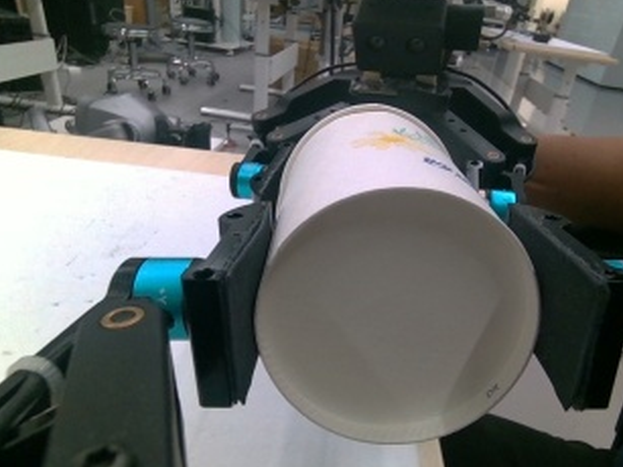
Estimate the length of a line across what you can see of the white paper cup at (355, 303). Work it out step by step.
Actual size: about 5.1 cm
Edge pixels: (269, 372), (484, 203)
Size in the image = sqrt((484 - 269)^2 + (372 - 203)^2) = 273 px
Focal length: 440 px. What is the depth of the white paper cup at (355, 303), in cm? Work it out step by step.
Distance from the camera = focal length * actual size / size in the image = 440 * 5.1 / 273 = 8.2 cm
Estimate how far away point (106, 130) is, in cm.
171.4
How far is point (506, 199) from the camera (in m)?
0.164
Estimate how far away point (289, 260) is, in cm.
7.9
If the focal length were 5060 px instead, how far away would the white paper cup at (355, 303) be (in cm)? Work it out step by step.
Distance from the camera = focal length * actual size / size in the image = 5060 * 5.1 / 273 = 94.5 cm
